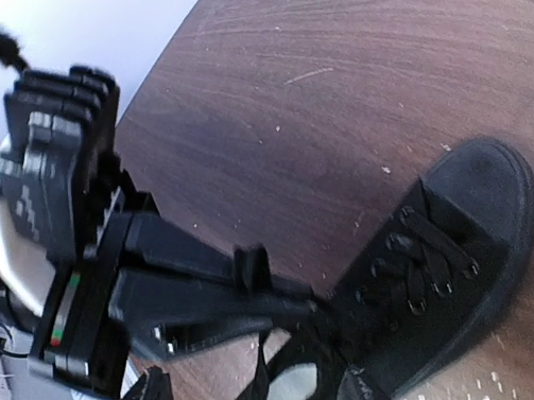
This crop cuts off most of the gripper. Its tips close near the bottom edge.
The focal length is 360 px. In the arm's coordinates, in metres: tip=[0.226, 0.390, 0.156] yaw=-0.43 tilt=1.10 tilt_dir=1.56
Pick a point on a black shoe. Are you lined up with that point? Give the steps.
Black shoe: at (434, 279)
Where the gripper would land if lowered straight down: (382, 375)
Offset right in the image ≈ 0.037 m
Offset up in the image ≈ 0.043 m
Image right, in the arm's axes = (cos(yaw), sin(yaw)) = (cos(-0.43), sin(-0.43)) = (0.909, -0.417)
Image up, in the arm's axes = (-sin(yaw), cos(yaw)) = (0.417, 0.909)
Move = offset right · image right + offset up · image up = 0.037 · (0.909, -0.417) + 0.043 · (0.417, 0.909) = (0.052, 0.024) m
New position = tip + move = (0.226, 0.390) + (0.052, 0.024) = (0.278, 0.414) m
Length of the move = √(0.052² + 0.024²) = 0.057 m
Lined up (within 0.02 m)? 0.057 ≥ 0.02, so no
